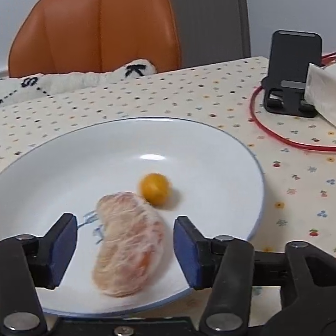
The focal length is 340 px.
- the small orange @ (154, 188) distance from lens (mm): 258
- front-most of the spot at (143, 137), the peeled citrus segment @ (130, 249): peeled citrus segment @ (130, 249)
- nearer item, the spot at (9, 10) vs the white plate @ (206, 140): white plate @ (206, 140)
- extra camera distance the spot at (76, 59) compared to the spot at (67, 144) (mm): 533
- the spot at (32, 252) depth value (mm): 97
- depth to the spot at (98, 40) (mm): 824
